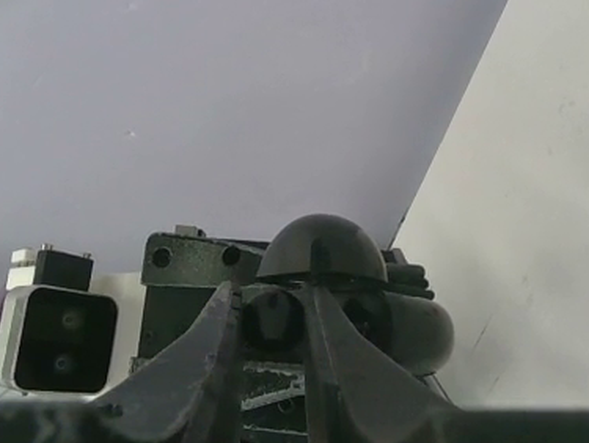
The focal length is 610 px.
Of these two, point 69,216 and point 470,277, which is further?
point 69,216

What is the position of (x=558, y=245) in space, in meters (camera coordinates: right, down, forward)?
(0.195, 0.018, 0.454)

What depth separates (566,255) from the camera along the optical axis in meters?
0.444

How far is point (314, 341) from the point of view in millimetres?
107

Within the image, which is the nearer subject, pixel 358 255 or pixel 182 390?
pixel 182 390

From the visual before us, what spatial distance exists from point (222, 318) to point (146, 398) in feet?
0.124

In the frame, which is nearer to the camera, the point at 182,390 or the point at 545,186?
the point at 182,390

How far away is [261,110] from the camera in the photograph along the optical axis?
0.696 m

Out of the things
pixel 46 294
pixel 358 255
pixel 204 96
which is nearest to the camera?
pixel 358 255

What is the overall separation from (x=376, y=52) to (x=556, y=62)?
0.753 ft

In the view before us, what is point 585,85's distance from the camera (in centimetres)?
47.6

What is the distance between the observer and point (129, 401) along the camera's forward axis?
0.079m

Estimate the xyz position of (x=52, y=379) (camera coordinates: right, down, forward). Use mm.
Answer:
(-97, 63, 242)

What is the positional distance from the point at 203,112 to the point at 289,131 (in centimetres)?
10.3

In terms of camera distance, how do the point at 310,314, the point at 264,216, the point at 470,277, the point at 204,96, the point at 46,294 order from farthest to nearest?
the point at 264,216, the point at 204,96, the point at 470,277, the point at 46,294, the point at 310,314

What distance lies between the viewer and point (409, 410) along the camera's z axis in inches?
2.99

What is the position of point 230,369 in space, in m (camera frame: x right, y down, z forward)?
(-0.010, 0.024, 0.099)

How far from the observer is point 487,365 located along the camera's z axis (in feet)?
1.603

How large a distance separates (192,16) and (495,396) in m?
0.469

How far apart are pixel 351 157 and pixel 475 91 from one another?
0.173 m

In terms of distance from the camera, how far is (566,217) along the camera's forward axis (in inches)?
17.90

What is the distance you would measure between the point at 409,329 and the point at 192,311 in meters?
0.115

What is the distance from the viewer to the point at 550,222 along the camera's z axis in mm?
470
